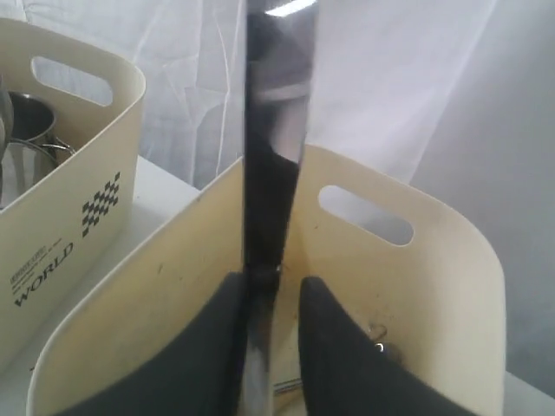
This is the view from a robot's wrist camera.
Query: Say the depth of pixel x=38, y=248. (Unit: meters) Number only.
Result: 0.271
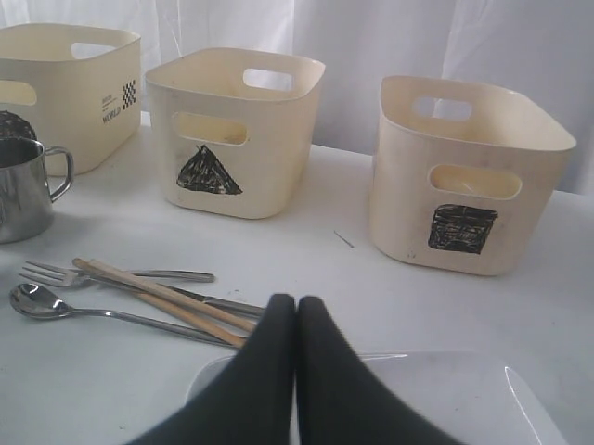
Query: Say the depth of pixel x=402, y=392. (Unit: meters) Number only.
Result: 0.328
